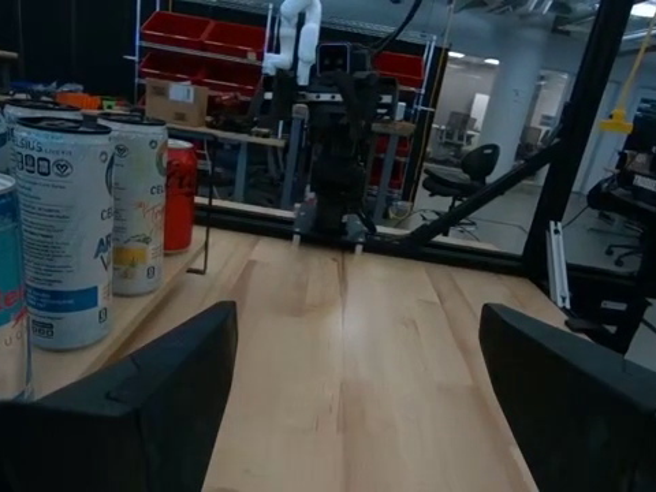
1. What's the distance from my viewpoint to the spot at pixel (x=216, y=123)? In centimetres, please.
The estimated depth of the spot at pixel (x=216, y=123) from the camera is 322 cm.
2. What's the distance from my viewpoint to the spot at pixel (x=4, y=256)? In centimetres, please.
The estimated depth of the spot at pixel (x=4, y=256) from the camera is 22 cm.
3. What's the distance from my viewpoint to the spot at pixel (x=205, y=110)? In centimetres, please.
The estimated depth of the spot at pixel (x=205, y=110) from the camera is 307 cm.
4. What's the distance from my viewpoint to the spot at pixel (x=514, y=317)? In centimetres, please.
The estimated depth of the spot at pixel (x=514, y=317) from the camera is 10 cm.
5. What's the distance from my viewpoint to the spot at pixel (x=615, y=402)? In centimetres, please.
The estimated depth of the spot at pixel (x=615, y=402) from the camera is 6 cm.
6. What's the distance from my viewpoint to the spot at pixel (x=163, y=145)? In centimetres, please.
The estimated depth of the spot at pixel (x=163, y=145) from the camera is 38 cm.
